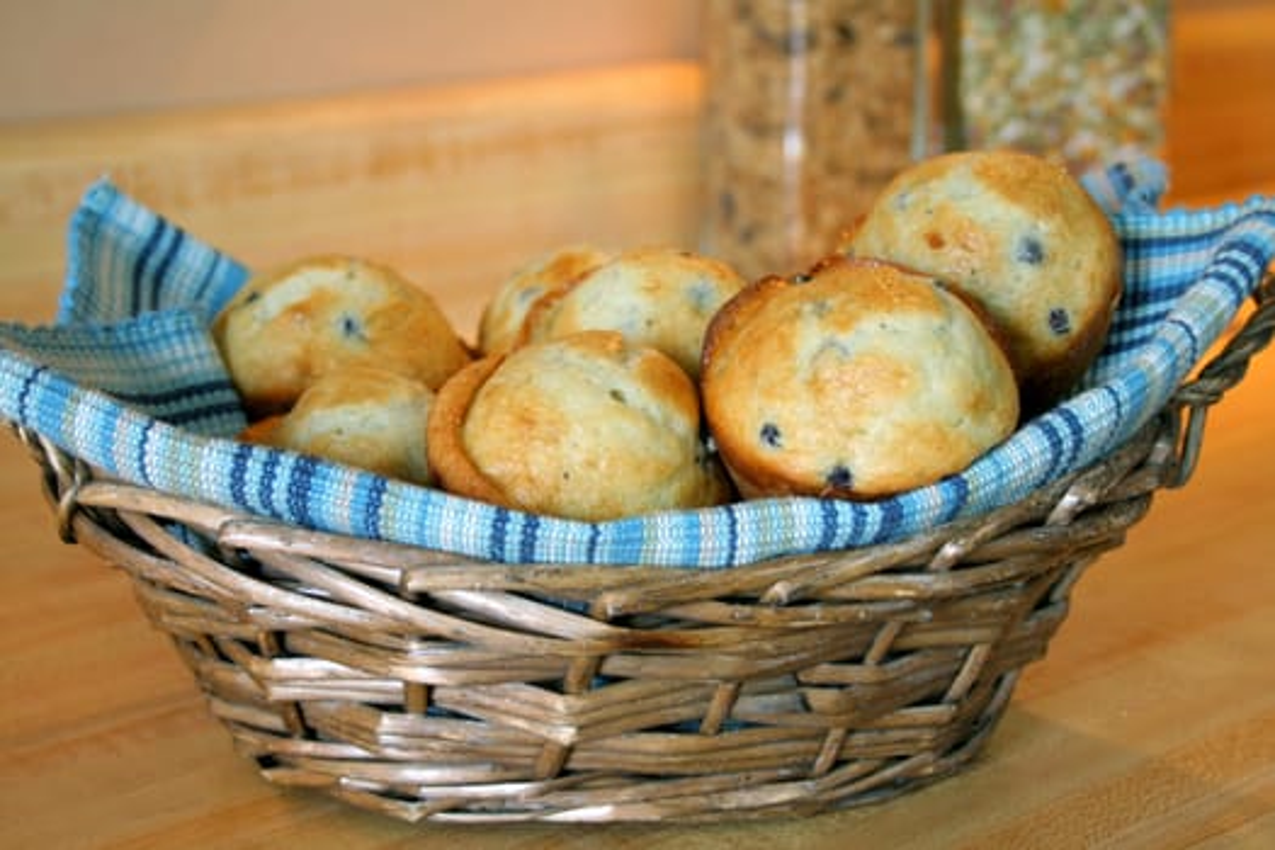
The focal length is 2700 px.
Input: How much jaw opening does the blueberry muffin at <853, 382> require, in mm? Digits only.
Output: 73
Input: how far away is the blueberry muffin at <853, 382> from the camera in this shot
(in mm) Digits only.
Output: 630
